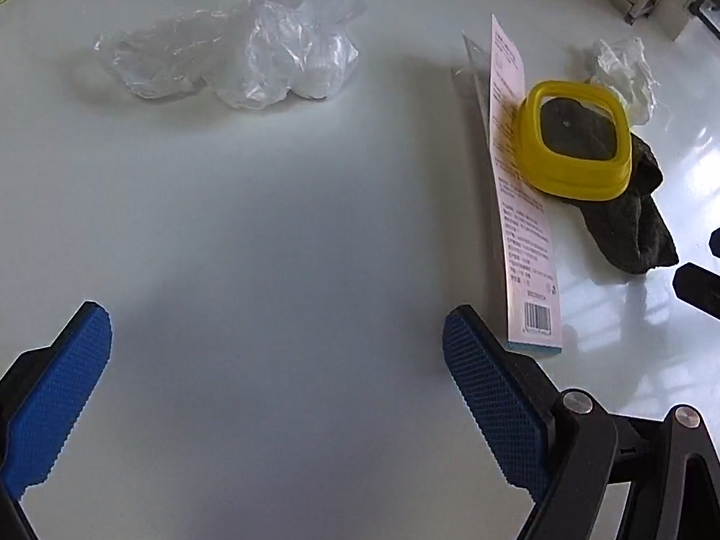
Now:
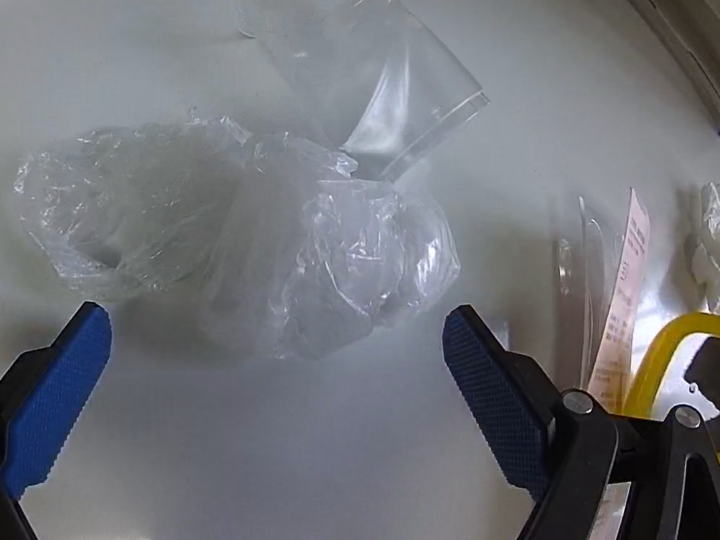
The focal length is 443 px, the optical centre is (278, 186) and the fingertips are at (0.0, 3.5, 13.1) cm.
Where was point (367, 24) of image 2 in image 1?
out of view
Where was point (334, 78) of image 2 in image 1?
out of view
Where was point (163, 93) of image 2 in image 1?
[175, 9]
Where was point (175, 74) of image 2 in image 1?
out of view
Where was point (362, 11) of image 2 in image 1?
out of view
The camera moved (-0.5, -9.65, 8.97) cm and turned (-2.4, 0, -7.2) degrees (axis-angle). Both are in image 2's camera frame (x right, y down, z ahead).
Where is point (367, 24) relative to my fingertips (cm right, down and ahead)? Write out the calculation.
Same point in image 1: out of view, so can't triangulate
Estimated depth ≈ 15.4 cm
Right of the camera ≈ 3.3 cm
Down from the camera ≈ -6.0 cm
Offset = (right, down, depth) - fingertips = (3.3, -6.0, 15.4) - (0.0, 3.5, 13.1) = (3.3, -9.5, 2.3) cm
Is that point where the fingertips would close? no
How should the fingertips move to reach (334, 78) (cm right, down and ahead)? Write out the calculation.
Same point in image 1: out of view, so can't triangulate
Estimated depth ≈ 16.8 cm
Right of the camera = (x - centre x) * depth / focal length = (334 - 278) * 16.8 / 443 = 2.1 cm
Down from the camera = (y - centre y) * depth / focal length = (78 - 186) * 16.8 / 443 = -4.1 cm
Offset = (right, down, depth) - fingertips = (2.1, -4.1, 16.8) - (0.0, 3.5, 13.1) = (2.1, -7.6, 3.7) cm
Is that point where the fingertips would close? no
